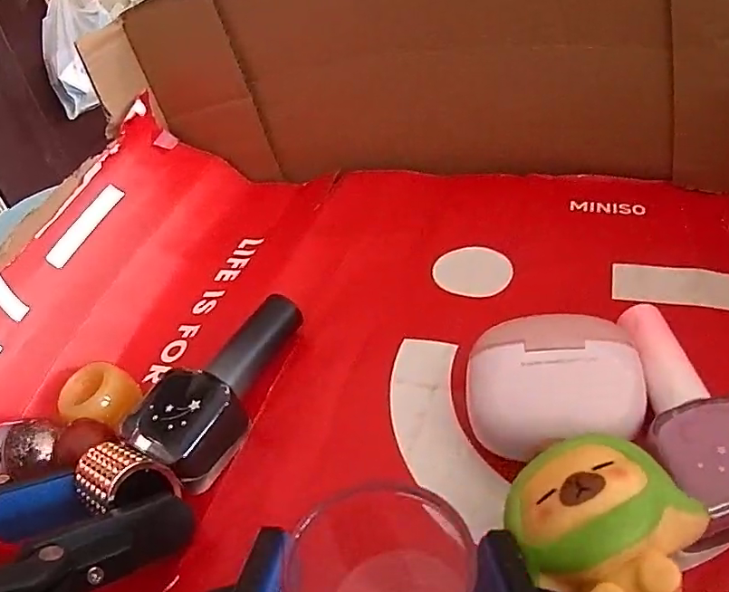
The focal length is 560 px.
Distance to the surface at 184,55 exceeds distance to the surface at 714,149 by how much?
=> 71 millimeters
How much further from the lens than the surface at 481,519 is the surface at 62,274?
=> 116 millimeters
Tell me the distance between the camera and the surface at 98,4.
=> 909 millimeters
